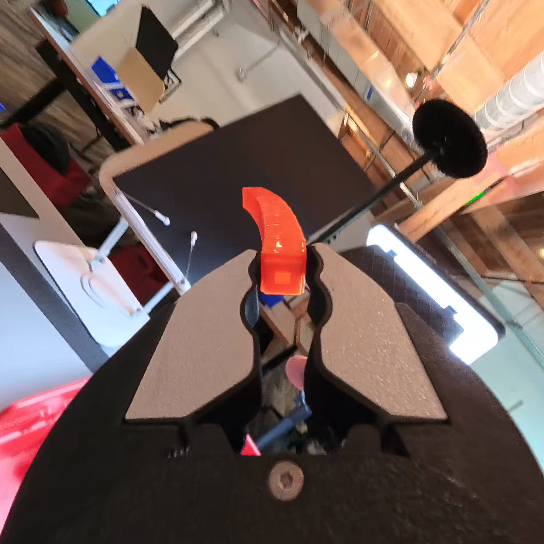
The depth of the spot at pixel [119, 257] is 185.7 cm.
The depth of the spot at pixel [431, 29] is 257.2 cm.
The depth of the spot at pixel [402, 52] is 334.6 cm.
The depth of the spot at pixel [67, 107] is 360.5 cm.
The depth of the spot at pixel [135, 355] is 7.9 cm.
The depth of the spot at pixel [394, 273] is 37.3 cm.
